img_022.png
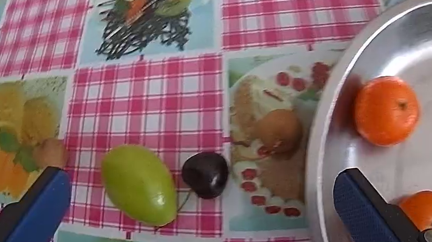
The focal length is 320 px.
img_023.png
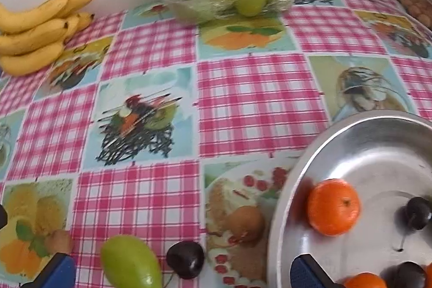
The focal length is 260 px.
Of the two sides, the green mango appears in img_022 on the left.
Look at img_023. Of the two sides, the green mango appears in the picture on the left.
